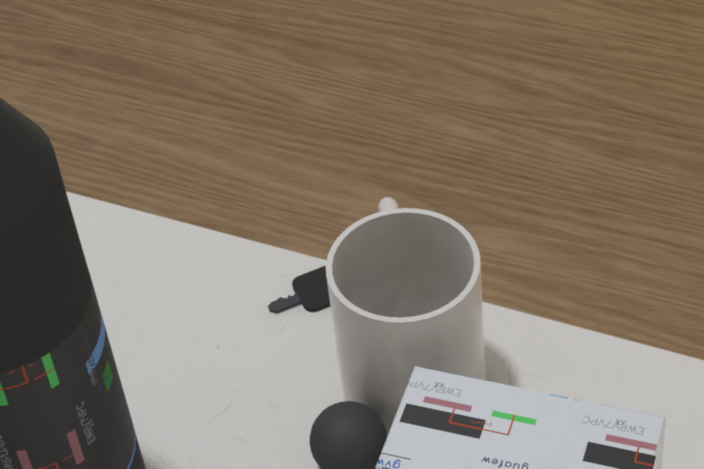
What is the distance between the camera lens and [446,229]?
864 millimetres

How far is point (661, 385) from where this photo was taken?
2.949 feet

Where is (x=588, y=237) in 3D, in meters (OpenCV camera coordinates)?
(0.298, 0.004, 2.148)

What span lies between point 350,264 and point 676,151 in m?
1.437

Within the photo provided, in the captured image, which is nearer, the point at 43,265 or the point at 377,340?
the point at 43,265

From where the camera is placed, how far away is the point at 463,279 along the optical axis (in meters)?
0.880

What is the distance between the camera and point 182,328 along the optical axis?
0.954 metres

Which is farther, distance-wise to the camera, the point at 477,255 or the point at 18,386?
the point at 477,255

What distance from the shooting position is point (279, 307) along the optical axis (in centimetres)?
95.5

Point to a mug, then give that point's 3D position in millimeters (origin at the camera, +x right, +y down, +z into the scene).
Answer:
(404, 283), at (28, 26, 906)

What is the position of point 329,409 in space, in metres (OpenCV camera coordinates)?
(-0.011, 0.088, 0.860)

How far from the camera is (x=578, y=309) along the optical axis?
2.068 metres

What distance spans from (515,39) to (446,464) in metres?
1.700

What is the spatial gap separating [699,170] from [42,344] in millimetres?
1593

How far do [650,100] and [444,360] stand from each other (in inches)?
60.32

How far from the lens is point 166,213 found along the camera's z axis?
224.0cm

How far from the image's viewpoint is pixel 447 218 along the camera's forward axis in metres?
0.862

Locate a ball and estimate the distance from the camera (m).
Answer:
[347,437], 0.846 m

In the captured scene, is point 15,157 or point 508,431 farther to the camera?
point 508,431
